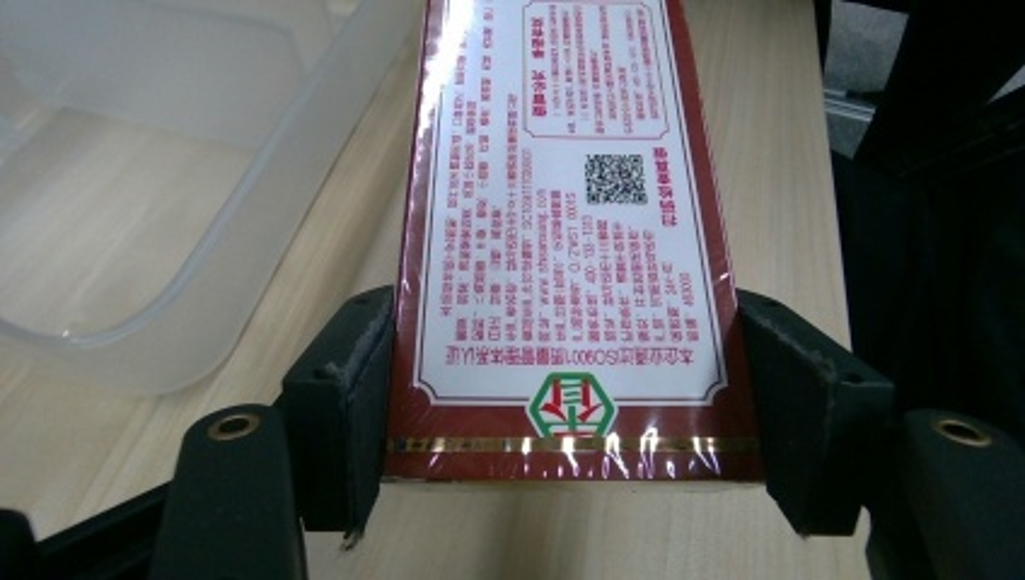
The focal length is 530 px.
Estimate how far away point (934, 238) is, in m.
0.305
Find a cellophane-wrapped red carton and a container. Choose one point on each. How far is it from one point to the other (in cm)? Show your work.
Cellophane-wrapped red carton: at (571, 375), depth: about 7.6 cm
Container: at (182, 102), depth: about 20.3 cm
Gap in the image plane: about 16.2 cm
Depth gap = 20.3 - 7.6 = 12.7 cm
Total distance = sqrt(gap in the image plane^2 + depth gap^2) = sqrt(16.2^2 + 12.7^2) = 20.6 cm
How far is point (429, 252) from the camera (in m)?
0.083
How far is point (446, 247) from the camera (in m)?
0.084
